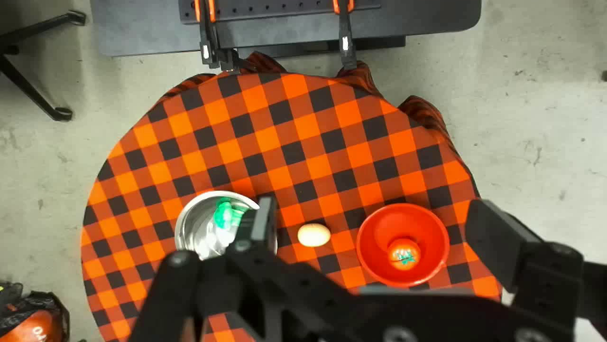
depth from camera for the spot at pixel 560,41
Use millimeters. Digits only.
1224

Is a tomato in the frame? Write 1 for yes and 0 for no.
1

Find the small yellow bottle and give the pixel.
No small yellow bottle visible.

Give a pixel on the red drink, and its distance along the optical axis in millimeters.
Not in the image.

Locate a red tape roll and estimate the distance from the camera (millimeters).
No red tape roll visible.

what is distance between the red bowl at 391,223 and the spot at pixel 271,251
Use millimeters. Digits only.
598

